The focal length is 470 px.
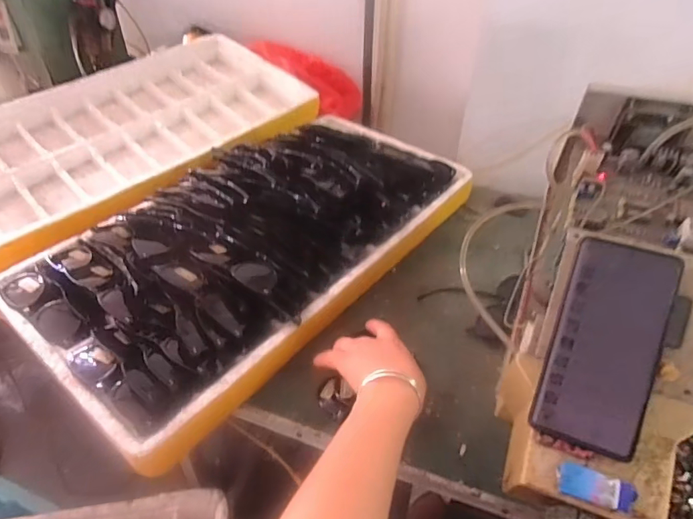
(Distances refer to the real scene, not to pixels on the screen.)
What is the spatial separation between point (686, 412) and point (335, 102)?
2.897 feet

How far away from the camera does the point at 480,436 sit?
0.531 metres

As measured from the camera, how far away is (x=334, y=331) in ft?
2.095

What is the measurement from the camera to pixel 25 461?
127.1 centimetres

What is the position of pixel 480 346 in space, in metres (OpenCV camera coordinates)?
(0.176, 0.115, 0.630)

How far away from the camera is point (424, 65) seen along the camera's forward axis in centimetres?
107.5

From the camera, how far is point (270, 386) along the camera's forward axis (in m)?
0.557

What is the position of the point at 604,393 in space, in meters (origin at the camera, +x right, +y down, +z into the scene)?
(0.204, 0.107, 0.384)

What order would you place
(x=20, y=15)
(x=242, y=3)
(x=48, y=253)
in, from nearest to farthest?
(x=48, y=253)
(x=20, y=15)
(x=242, y=3)

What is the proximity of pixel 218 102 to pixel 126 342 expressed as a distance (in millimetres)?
603

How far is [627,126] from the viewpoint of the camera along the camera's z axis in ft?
1.662

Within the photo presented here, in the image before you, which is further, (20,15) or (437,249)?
(20,15)

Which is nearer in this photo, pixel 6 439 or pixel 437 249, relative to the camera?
pixel 437 249

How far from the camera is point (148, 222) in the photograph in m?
0.617

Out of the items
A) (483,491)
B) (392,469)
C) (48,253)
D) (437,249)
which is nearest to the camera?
(392,469)

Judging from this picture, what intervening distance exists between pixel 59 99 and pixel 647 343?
1036 millimetres

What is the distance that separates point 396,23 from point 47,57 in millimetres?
757

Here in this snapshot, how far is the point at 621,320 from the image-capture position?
1.294 feet

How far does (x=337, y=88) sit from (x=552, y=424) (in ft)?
3.117

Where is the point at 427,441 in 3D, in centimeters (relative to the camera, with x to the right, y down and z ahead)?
(9.0, 20.4, 52.8)

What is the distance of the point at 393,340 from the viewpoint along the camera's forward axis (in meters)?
0.522

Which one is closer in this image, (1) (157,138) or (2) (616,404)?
(2) (616,404)

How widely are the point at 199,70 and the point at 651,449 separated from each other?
1076 mm
